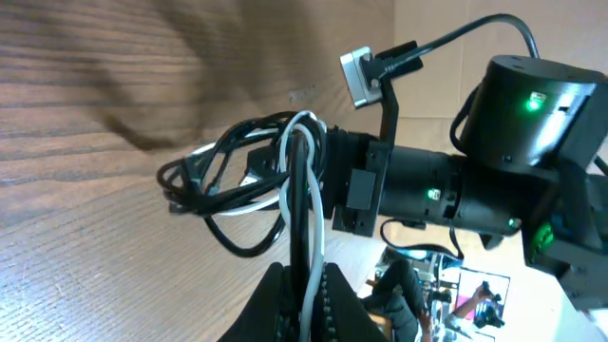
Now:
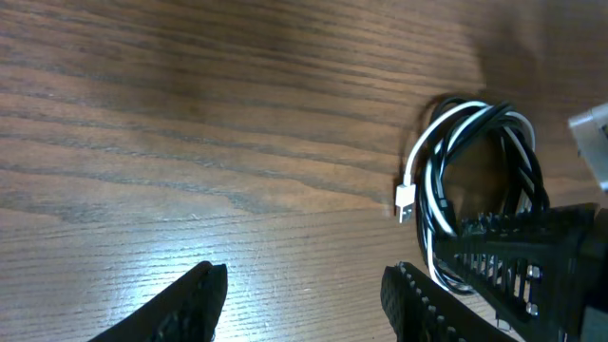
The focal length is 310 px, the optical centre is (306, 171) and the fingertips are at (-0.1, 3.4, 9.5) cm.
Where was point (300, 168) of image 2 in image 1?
[48, 166]
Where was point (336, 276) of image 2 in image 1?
[125, 252]
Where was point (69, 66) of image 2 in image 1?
out of view
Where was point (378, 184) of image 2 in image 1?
[142, 160]
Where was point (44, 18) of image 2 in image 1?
out of view
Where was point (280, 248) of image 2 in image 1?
[52, 250]
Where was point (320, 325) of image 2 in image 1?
[122, 298]
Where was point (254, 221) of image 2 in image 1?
[6, 236]
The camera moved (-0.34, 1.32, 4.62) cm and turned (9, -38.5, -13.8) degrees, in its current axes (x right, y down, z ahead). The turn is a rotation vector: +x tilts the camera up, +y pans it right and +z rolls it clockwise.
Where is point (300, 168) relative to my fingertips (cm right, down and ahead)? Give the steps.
Match in image 1: (48, 166)
Lens distortion: small
Without the rotation = (48, 166) rotated by (-9, 38.5, 13.8) degrees = (299, 186)
Shift in y = 186 - 168 = 18 px
Pixels from centre = 186 - 171 = 15 px
Depth = (focal length × move down - pixels from centre × move ahead) / shift = (310 × 1.32 - 15 × 4.62) / 18 = (409.2 - 69.3) / 18 = 339.9 / 18 = 18.9 cm
Right of the camera = (x - centre x) × depth / focal length = (300 - 306) × 18.9 / 310 = -0.4 cm
Down from the camera = (y - centre y) × depth / focal length = (168 - 171) × 18.9 / 310 = -0.2 cm
Offset = (right, down, depth) - fingertips = (-0.4, -0.2, 18.9) - (-0.1, 3.4, 9.5) = (-0.3, -3.6, 9.4) cm
Between the fingers? no
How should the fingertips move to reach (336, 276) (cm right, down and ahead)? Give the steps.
Match in image 1: (125, 252)
Lens distortion: small
Without the rotation = (125, 252) rotated by (-9, 38.5, 13.8) degrees = (329, 274)
Shift in x = 329 - 336 = -7 px, too small to triangulate
Estimated depth ≈ 20.8 cm
Right of the camera = (x - centre x) × depth / focal length = (336 - 306) × 20.8 / 310 = 2.0 cm
Down from the camera = (y - centre y) × depth / focal length = (276 - 171) × 20.8 / 310 = 7.0 cm
Offset = (right, down, depth) - fingertips = (2.0, 7.0, 20.8) - (-0.1, 3.4, 9.5) = (2.1, 3.6, 11.3) cm
Between the fingers? no
